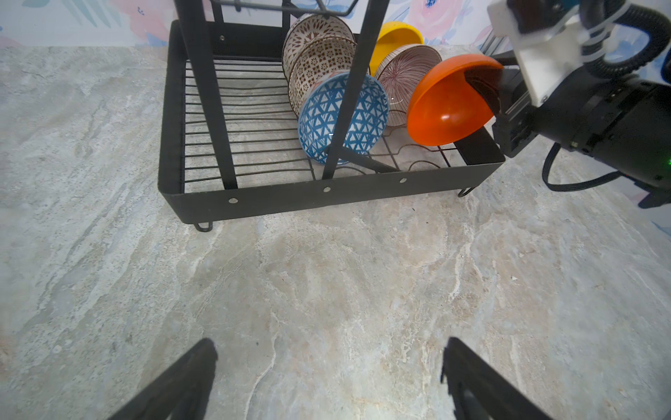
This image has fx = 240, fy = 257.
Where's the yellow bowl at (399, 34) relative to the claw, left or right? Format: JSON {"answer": "right"}
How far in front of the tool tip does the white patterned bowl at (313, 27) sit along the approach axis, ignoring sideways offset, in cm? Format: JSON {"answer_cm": 32.7}
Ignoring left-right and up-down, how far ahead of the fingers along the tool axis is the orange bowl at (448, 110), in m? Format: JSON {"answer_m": 0.265}
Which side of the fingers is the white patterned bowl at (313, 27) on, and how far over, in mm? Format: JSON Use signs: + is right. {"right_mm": -18}
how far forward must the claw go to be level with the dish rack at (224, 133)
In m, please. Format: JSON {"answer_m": 0.117}
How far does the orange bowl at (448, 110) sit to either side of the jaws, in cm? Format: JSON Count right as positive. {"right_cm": 15.7}
